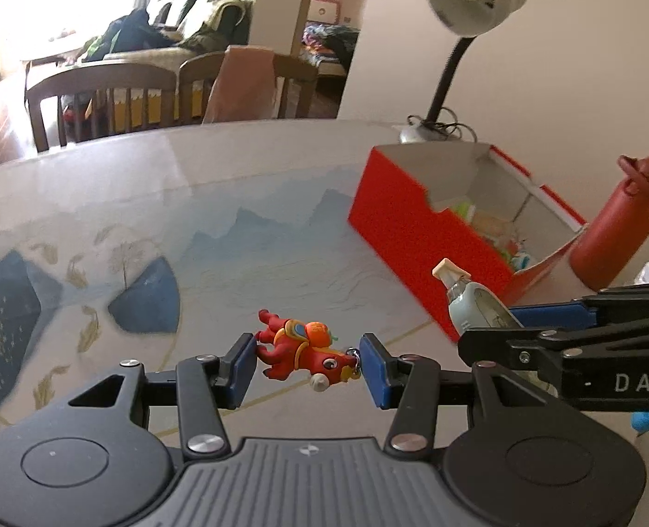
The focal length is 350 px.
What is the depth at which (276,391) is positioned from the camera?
0.259 m

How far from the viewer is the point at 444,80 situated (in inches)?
23.87

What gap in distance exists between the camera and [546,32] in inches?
21.30

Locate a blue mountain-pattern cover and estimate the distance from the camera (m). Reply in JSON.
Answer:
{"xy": [136, 246], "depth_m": 0.326}

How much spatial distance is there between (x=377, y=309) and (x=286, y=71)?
910 mm

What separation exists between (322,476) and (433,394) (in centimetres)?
4.0

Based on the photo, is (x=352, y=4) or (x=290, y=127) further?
(x=352, y=4)

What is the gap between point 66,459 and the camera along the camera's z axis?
45mm

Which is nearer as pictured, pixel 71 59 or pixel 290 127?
pixel 290 127

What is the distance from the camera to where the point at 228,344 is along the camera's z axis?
0.915ft

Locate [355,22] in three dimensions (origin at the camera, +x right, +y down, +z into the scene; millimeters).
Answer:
(469, -3290, 3916)

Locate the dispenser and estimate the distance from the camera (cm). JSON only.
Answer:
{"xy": [474, 300], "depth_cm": 16.1}

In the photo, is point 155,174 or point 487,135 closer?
point 155,174

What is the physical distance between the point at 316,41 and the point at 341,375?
3.638 metres

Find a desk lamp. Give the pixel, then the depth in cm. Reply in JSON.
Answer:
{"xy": [464, 6], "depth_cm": 39.6}

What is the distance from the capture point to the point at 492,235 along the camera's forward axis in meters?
0.408

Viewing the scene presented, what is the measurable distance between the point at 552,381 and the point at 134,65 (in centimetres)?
100.1

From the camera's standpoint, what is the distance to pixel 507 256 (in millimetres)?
420

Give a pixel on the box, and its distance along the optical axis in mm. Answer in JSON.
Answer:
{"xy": [418, 223], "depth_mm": 335}

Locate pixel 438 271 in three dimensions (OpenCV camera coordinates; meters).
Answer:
(0.062, 0.004, 0.181)

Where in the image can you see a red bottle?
[617, 223]

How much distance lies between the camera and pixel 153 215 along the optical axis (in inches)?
14.35
